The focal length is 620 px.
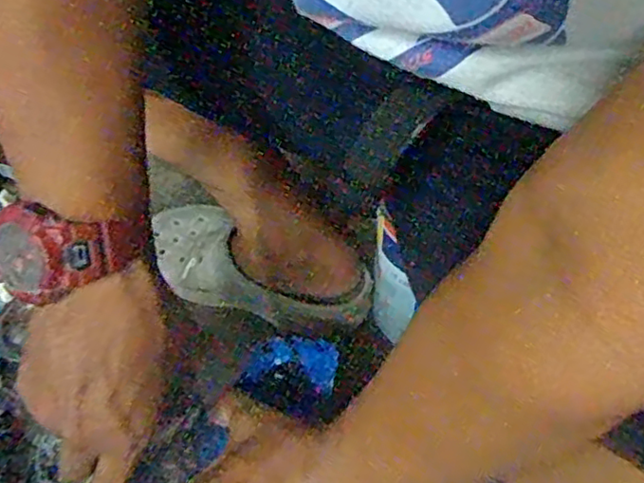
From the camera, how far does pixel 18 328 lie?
603 millimetres

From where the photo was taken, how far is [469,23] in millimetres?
226

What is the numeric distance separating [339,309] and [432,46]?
0.40 m

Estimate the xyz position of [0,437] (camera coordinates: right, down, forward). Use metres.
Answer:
(-0.305, 0.185, 0.626)

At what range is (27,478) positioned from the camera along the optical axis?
0.61m

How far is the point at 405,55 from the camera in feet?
0.91

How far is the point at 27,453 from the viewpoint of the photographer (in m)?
0.62

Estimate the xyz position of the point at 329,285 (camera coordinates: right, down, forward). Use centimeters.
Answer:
(1.1, 4.2, 62.8)

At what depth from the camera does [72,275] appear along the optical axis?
0.31 metres

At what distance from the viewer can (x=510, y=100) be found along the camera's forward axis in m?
0.26

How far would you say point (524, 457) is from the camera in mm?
269

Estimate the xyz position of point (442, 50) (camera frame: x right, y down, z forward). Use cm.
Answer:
(5.4, -8.4, 26.1)

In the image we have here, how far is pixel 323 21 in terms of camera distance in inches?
12.15

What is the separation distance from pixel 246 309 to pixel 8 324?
21.9 cm
